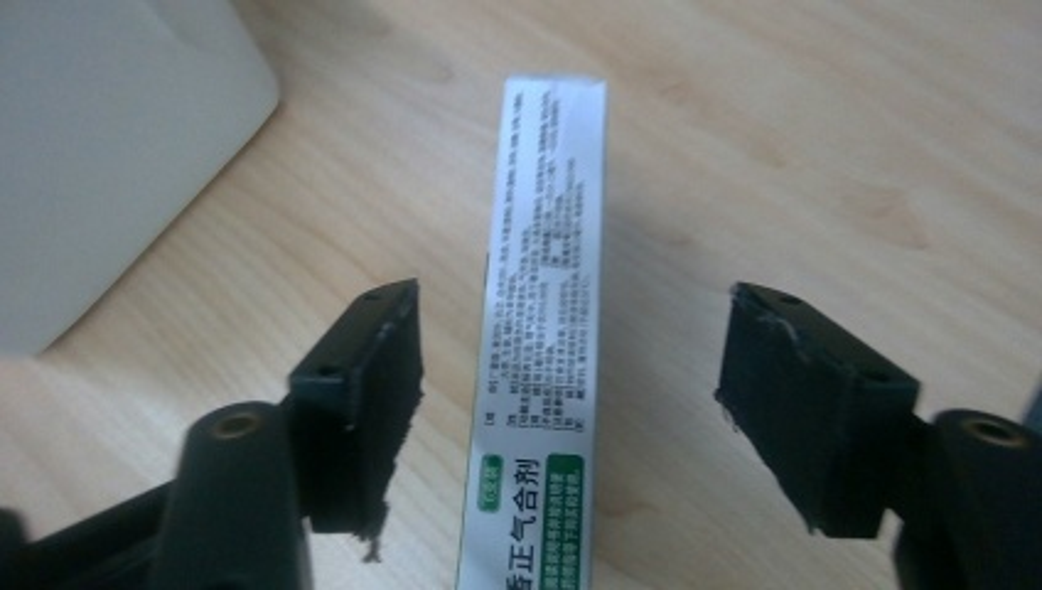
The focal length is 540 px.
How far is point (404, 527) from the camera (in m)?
0.20
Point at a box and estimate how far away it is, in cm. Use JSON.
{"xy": [527, 546], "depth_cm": 11.0}
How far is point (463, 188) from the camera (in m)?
0.24
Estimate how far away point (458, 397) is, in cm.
21.1
